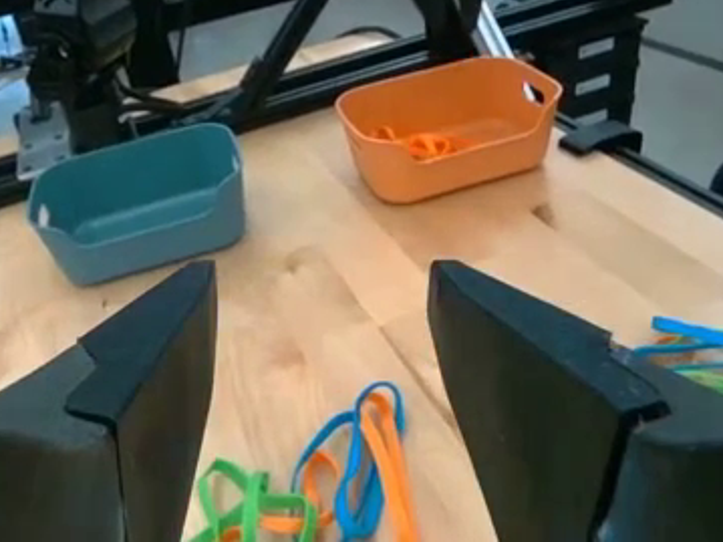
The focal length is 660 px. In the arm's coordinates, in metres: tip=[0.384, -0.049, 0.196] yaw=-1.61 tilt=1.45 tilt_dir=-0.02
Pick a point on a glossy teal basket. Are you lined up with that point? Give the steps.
Glossy teal basket: pixel (135, 206)
Spot straight below the gripper: below the image
Error right in the image ≈ -0.154 m
Error up in the image ≈ 0.375 m
Image right, in the arm's axes = (cos(yaw), sin(yaw)) = (cos(-1.61), sin(-1.61)) = (-0.039, -0.999)
Image up, in the arm's axes = (-sin(yaw), cos(yaw)) = (0.999, -0.039)
Move = error right × image right + error up × image up = -0.154 × (-0.039, -0.999) + 0.375 × (0.999, -0.039) = (0.381, 0.139) m
Goal = tip + move = (0.384, -0.049) + (0.381, 0.139) = (0.765, 0.090) m
Length of the move = √(0.381² + 0.139²) = 0.406 m
Lined up (within 0.02 m)? 0.406 ≥ 0.02, so no
